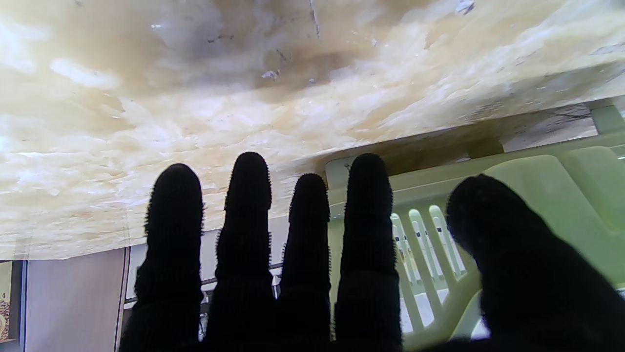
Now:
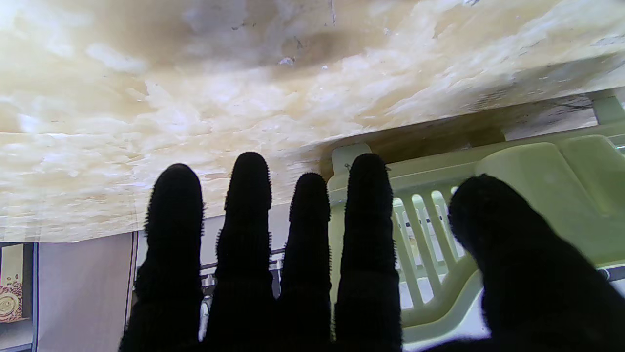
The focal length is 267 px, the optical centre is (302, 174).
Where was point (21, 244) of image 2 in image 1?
[10, 262]
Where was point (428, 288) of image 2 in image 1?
[428, 307]
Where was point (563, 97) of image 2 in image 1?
[561, 106]
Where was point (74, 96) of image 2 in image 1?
[44, 114]
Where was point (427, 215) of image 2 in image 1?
[424, 228]
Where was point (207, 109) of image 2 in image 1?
[189, 125]
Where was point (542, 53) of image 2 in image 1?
[539, 63]
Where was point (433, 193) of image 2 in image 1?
[431, 207]
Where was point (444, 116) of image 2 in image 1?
[440, 127]
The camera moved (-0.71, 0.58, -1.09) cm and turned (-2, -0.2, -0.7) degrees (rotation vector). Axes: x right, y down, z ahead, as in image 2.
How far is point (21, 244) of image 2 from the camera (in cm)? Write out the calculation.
Match in image 1: (10, 262)
Lens distortion: too large to triangulate
Estimated depth ≈ 59.4 cm
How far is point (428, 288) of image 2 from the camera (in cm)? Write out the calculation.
Match in image 1: (428, 307)
Lens distortion: small
Without the rotation = (428, 307) rotated by (2, 0.2, 0.7) degrees = (425, 297)
Disparity in y = 297 − 288 = 9 px, too small to triangulate
Estimated depth ≈ 23.9 cm
